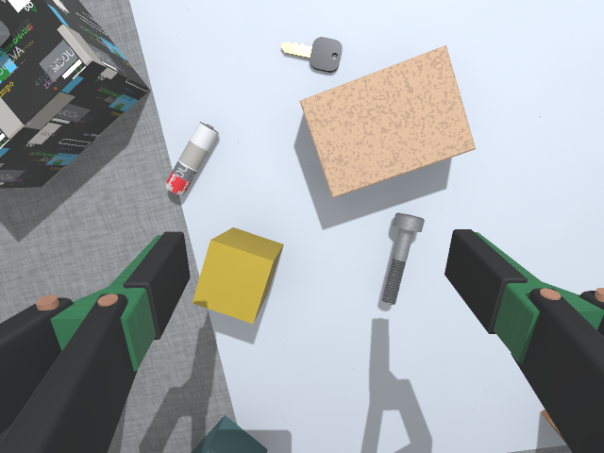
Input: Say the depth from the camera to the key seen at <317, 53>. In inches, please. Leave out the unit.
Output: 8.9
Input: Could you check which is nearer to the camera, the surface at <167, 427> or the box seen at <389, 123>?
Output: box seen at <389, 123>
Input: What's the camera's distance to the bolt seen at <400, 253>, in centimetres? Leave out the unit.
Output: 23.1
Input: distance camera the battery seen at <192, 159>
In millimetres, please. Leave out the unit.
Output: 232
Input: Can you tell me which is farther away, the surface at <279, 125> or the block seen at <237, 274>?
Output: surface at <279, 125>
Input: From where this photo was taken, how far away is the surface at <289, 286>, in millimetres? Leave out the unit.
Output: 254
